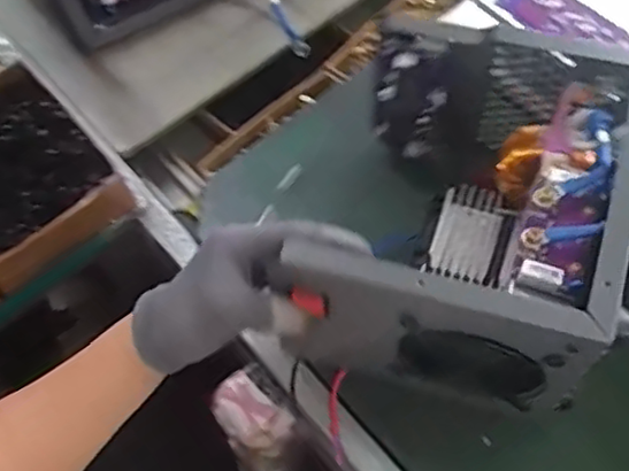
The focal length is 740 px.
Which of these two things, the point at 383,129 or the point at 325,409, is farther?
the point at 383,129

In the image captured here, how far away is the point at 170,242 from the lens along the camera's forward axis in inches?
24.28

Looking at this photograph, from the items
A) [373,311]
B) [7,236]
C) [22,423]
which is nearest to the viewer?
[22,423]

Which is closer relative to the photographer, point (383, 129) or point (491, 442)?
point (491, 442)

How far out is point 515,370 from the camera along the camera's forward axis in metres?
0.440

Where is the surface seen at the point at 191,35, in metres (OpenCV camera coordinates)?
(-0.120, -0.196, 0.720)

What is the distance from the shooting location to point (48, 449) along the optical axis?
0.482 metres

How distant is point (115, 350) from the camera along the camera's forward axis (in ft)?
1.570

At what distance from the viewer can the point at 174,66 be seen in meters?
0.717

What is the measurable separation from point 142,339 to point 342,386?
150 mm

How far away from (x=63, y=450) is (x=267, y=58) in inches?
15.54

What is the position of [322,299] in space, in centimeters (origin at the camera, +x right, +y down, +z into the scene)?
(0.5, 3.8, 43.6)

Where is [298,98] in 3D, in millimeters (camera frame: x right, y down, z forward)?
(-16, -131, 709)

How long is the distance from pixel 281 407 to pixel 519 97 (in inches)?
11.40

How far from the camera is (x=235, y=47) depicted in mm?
711

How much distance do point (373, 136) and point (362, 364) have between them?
0.199 metres

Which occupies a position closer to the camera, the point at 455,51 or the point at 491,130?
the point at 455,51

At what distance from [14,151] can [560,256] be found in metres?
0.444

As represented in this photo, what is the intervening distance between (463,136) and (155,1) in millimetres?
329

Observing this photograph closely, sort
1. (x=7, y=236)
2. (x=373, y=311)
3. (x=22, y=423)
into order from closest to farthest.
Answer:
(x=22, y=423)
(x=373, y=311)
(x=7, y=236)

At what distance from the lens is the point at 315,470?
729 millimetres

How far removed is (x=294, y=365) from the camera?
0.538 m

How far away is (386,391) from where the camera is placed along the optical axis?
1.729 ft
